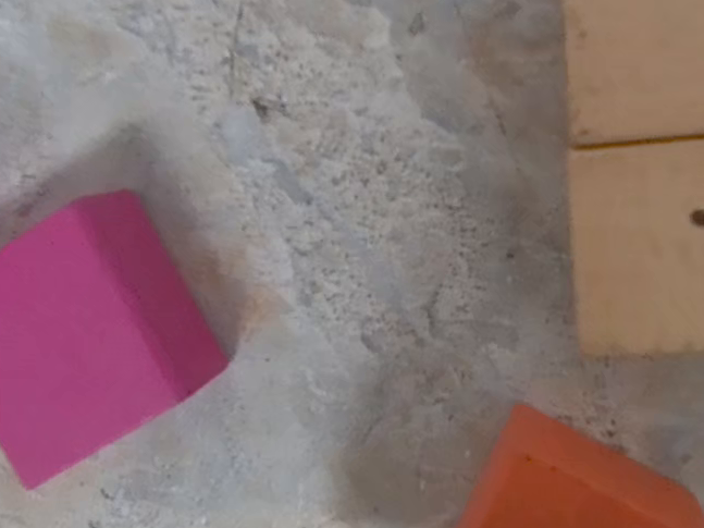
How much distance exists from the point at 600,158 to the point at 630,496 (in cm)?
4.2

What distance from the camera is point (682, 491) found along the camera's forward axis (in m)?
0.101

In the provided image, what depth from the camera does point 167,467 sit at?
12.6 centimetres

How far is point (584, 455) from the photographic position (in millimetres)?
100

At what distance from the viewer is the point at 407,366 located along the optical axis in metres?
0.112

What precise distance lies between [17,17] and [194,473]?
72mm

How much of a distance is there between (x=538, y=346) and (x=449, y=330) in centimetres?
1.3

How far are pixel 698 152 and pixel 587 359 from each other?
3.4cm

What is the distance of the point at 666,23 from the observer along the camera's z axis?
0.081m

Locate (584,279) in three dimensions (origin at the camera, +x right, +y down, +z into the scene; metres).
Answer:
(0.029, 0.002, 0.089)

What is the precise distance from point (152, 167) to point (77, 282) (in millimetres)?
21

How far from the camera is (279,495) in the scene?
121 mm

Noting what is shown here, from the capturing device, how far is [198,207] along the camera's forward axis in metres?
0.116

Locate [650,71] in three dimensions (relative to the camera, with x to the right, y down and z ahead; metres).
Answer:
(0.036, -0.021, 0.083)

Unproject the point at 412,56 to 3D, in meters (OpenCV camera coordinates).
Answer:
(0.009, -0.028, 0.104)

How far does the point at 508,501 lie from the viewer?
0.096 m

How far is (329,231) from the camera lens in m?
0.112
